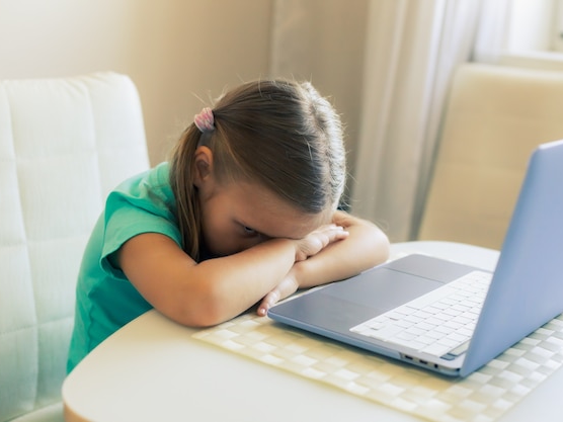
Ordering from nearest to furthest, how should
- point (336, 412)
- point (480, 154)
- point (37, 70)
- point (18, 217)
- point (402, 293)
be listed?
point (336, 412) < point (402, 293) < point (18, 217) < point (37, 70) < point (480, 154)

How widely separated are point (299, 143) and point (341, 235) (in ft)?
0.82

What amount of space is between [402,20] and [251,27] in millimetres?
427

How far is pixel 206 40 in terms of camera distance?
2.17m

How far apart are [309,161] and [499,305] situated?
349mm

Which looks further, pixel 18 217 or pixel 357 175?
pixel 357 175

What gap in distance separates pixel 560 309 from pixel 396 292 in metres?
0.22

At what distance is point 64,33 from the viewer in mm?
1780

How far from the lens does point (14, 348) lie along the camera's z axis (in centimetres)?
133

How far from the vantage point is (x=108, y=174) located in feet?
4.88

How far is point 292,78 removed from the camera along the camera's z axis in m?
2.39

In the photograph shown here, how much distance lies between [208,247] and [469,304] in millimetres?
384

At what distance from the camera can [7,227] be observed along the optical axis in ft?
4.35

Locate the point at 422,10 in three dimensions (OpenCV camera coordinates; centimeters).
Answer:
(36, -51, 211)

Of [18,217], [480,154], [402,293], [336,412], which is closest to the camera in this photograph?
[336,412]

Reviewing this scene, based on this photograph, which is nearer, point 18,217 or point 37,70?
point 18,217

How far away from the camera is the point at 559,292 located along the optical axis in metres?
1.06

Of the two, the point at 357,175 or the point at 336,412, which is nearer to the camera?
the point at 336,412

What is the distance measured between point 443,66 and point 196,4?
2.13 ft

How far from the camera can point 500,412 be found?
0.83 metres

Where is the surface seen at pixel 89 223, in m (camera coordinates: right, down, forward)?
(-0.33, 0.02, 1.45)

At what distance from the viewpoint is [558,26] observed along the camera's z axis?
2.37 meters

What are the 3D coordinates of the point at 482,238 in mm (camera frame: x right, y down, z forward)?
(503, 68, 2089)
